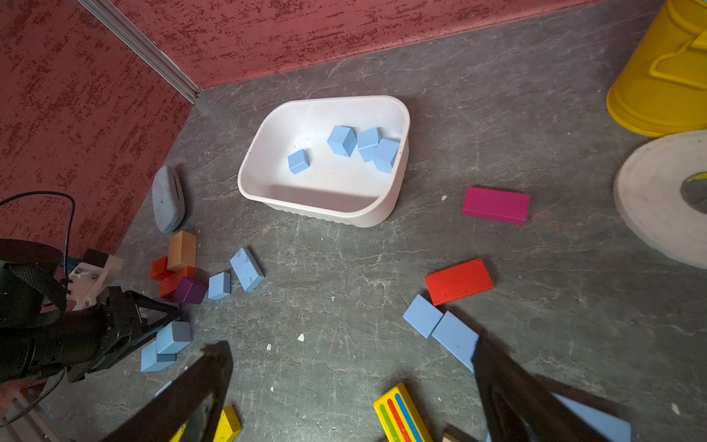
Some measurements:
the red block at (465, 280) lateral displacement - right: 5 in
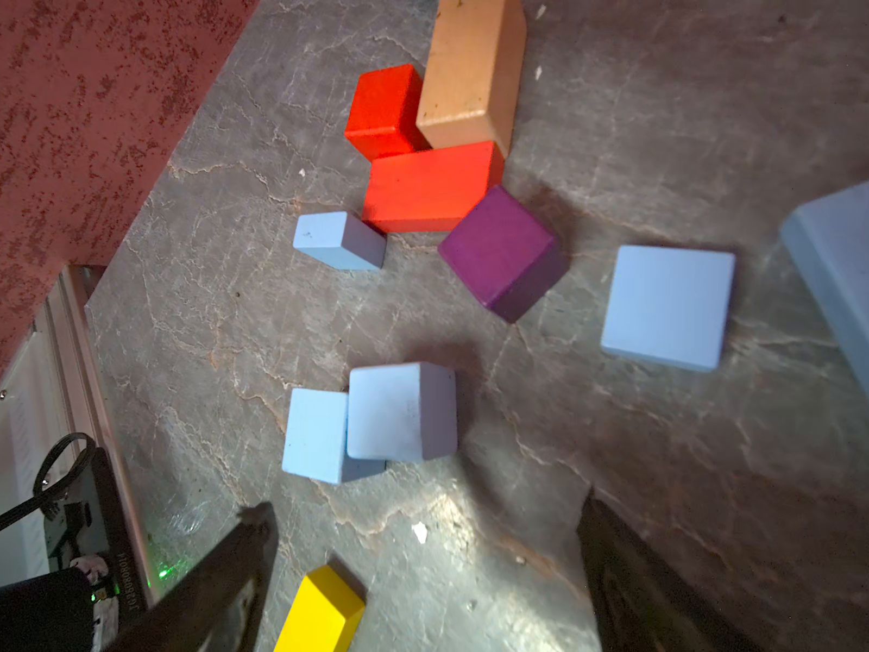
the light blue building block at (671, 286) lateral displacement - right: 3 in
